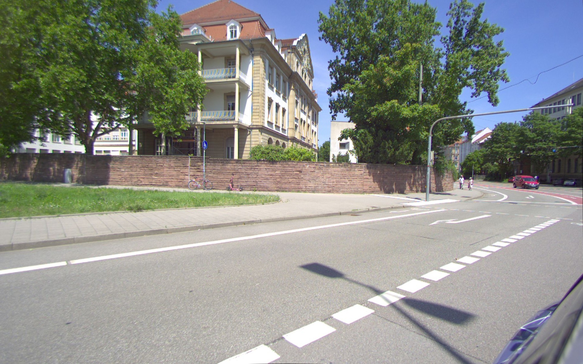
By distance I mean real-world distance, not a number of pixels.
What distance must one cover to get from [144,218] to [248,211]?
3.59 m

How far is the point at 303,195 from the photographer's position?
18757mm

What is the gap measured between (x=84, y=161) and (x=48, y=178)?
4268 millimetres

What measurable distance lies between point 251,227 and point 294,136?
36.4 m

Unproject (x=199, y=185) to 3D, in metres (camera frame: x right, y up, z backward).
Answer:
(-6.14, -0.44, -21.08)

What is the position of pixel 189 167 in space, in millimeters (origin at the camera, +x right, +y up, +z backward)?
(-7073, 787, -21690)

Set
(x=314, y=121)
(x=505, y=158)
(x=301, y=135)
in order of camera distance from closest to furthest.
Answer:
(x=301, y=135) → (x=314, y=121) → (x=505, y=158)

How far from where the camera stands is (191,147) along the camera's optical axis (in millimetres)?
36256

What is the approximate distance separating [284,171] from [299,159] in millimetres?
1857

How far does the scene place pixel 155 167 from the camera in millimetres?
22123

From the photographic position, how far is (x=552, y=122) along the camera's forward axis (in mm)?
62748

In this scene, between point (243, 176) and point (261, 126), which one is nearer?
point (243, 176)

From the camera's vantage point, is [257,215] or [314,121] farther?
[314,121]

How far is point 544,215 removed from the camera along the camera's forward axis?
1242 centimetres

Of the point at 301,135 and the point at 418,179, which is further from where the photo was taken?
the point at 301,135

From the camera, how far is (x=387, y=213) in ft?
42.1

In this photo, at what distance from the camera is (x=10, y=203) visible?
1025 centimetres

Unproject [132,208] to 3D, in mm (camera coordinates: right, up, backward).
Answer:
(-5174, -965, -10068)

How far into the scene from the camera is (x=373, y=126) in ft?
96.3

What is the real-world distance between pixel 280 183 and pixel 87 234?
50.5 ft

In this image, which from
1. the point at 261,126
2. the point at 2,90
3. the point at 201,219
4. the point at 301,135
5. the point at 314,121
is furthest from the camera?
the point at 314,121

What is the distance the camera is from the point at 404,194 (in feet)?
76.4

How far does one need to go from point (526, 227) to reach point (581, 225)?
2.15 m
